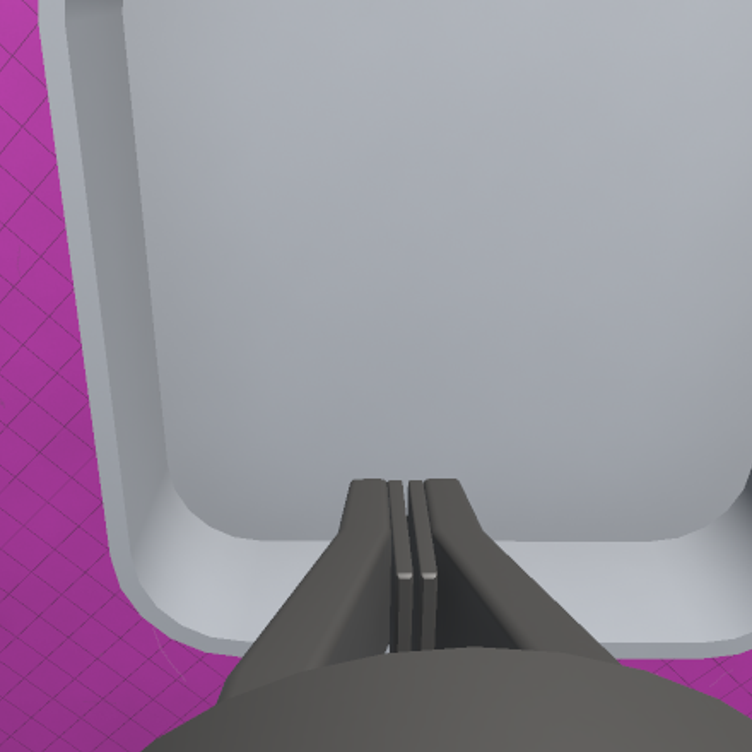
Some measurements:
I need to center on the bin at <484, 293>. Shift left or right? right
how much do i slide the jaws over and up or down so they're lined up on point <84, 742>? left by 116 millimeters / down by 199 millimeters
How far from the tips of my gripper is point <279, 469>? 173 millimeters
